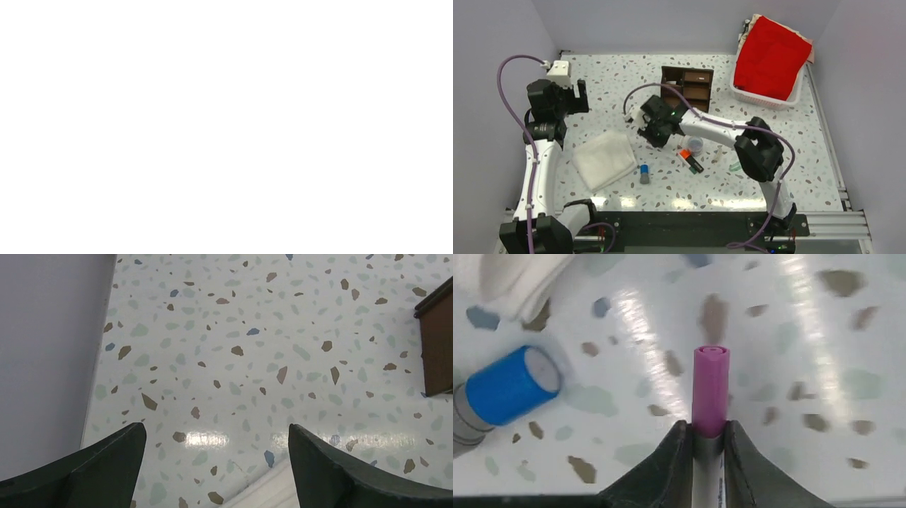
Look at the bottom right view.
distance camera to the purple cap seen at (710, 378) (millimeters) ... 134
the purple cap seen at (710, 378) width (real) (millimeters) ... 12
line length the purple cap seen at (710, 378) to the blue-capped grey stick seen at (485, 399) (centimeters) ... 10
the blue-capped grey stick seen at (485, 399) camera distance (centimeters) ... 17
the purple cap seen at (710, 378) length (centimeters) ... 3
